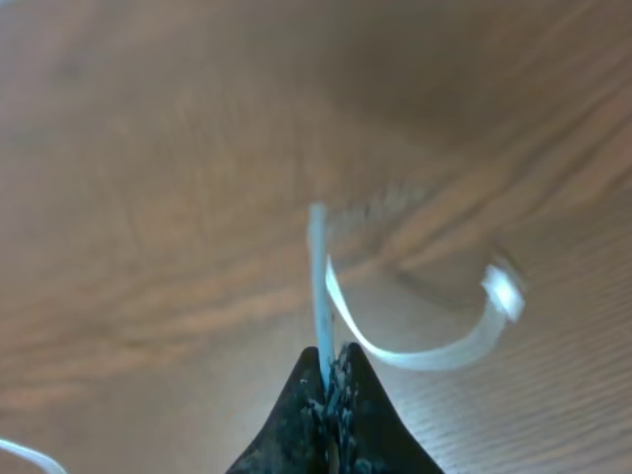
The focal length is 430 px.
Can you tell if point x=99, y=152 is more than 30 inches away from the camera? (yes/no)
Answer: No.
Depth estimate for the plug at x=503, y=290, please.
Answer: About 27.2 centimetres.
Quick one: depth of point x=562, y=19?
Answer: About 27.5 centimetres.
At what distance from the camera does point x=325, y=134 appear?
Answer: About 30.4 centimetres.
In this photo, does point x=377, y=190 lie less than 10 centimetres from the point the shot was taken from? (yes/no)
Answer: No.
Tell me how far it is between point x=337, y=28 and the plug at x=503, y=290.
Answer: About 21.6 centimetres.
